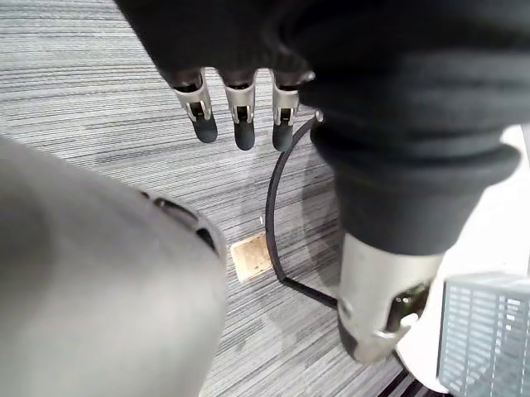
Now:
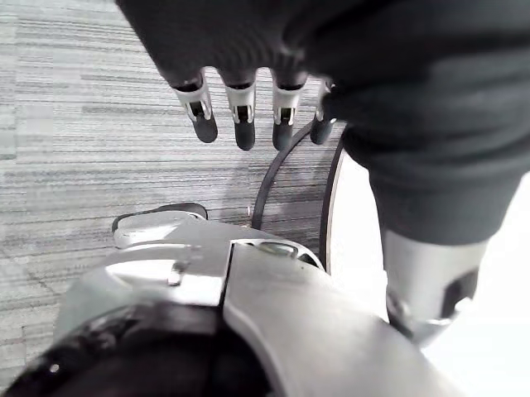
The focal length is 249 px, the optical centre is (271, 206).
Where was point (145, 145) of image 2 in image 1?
[167, 184]
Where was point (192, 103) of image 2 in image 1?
on the gripper
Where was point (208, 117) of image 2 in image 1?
on the gripper
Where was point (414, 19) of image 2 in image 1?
on the gripper
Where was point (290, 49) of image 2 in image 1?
on the gripper
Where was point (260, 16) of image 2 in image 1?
on the gripper
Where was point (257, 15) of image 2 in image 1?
on the gripper
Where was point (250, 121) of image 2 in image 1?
on the gripper
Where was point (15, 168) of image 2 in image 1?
hidden
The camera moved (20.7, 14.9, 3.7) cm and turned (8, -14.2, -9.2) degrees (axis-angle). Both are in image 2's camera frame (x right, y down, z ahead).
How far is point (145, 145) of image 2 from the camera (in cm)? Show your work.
In image 1: (167, 184)
Lens distortion: small
Without the rotation = (167, 184) rotated by (-8, 14.2, 9.2) degrees = (236, 209)
Disparity in x = 236 - 145 = 91 px
Pixels from centre = 236 - 271 = -35 px
Depth = (focal length × move right - pixels from centre × move ahead) / disparity = (249 × 20.7 - (-35) × 3.7) / 91 = (5154.3 - (-129.5)) / 91 = 5283.8 / 91 = 58.1 cm
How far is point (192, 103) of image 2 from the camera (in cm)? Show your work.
In image 1: it moves with the camera, so can't triangulate
Depth ≈ 14.1 cm
